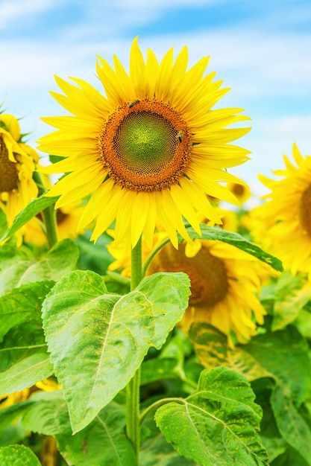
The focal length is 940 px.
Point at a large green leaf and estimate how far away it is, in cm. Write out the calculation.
Position in the image: (107, 334)
Edge pixels: (62, 385), (163, 273)
Span in the image = √((163 − 62)² + (385 − 273)²) = 151 px
Real span ≈ 14.1 cm
Depth = focal length × real span / span in the image = 940 × 14.1 / 151 = 87.8 cm
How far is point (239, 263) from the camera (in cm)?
127.2
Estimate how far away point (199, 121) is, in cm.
103.0
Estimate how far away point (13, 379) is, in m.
0.978
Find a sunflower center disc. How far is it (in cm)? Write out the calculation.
Position in the image: (145, 146)
Edge pixels: (101, 131), (188, 161)
Span in the image = √((188 − 101)² + (161 − 131)²) = 92 px
Real span ≈ 10.3 cm
Depth = focal length × real span / span in the image = 940 × 10.3 / 92 = 105.2 cm
